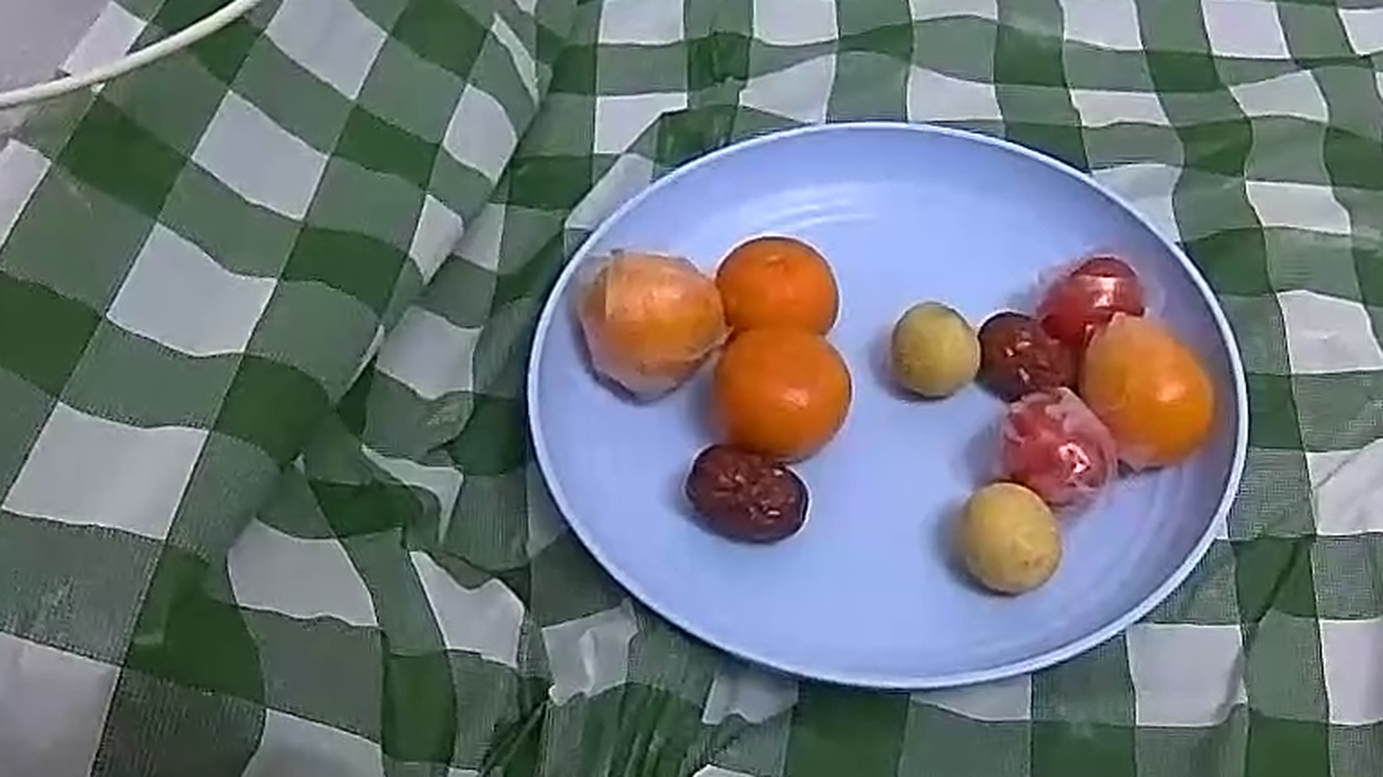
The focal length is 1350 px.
Which way would a fan aimed from the dark red date at the wrapped red fruit seen at (1059, 449) push the air, right or left as seen by the camera?
Answer:
right
Which way should the camera pan to bring the wrapped red fruit seen at (1059, 449) to the middle of the frame: right or left?
Answer:
right
If you index the photo as a matrix with rows counted from the top, does the dark red date sit in a later row than the wrapped orange fruit seen at (653, 327)?
Answer:
yes
If you convert top-origin pixel y to y-up coordinates using y' = height - y, which has the smaller y', the wrapped orange fruit seen at (653, 327) or the dark red date?
Answer:
the dark red date
